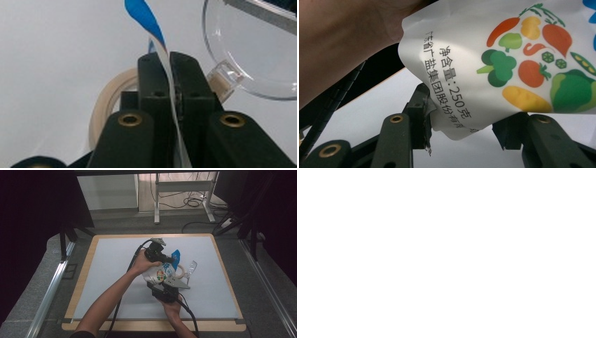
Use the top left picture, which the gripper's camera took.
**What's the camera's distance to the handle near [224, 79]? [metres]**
0.177

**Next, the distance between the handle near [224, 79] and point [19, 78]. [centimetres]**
17.8

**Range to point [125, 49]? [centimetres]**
30.1

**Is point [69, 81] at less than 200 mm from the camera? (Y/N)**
N

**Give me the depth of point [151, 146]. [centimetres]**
6.9

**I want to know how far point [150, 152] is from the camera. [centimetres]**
6.7

